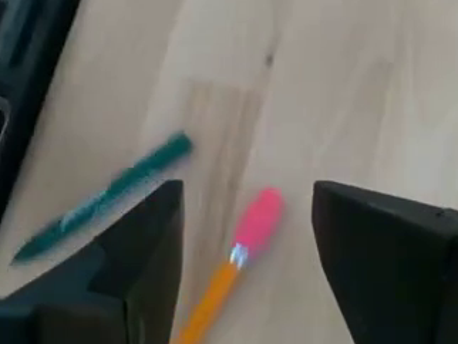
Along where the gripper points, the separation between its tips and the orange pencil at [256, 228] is 6 cm.
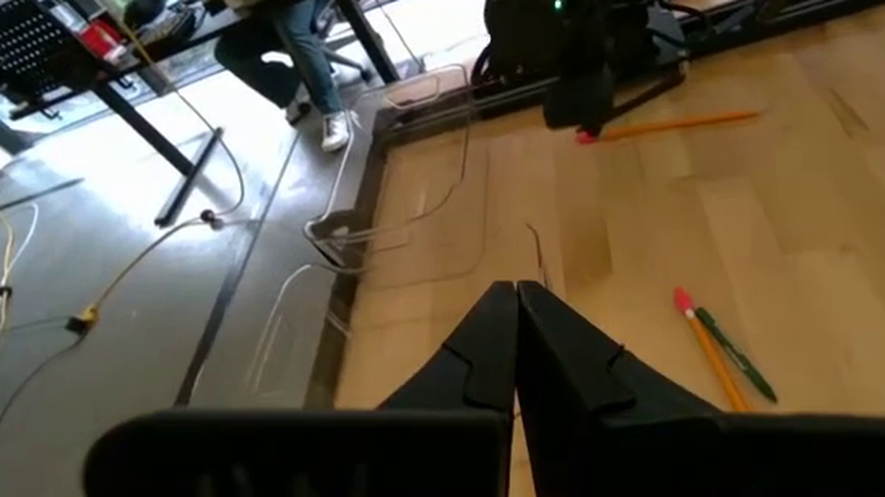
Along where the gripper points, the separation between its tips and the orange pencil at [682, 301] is 30 cm.
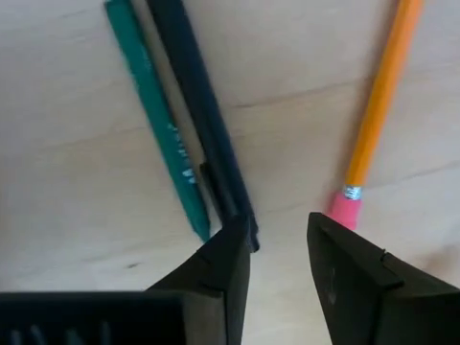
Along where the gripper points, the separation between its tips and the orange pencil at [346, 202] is 2 cm.
